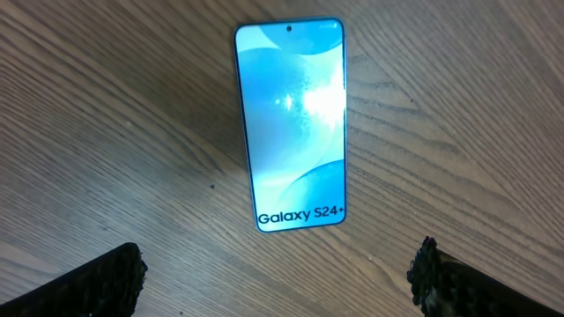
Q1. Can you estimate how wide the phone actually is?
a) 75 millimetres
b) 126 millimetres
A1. a

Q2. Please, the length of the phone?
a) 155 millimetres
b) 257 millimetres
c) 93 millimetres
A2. a

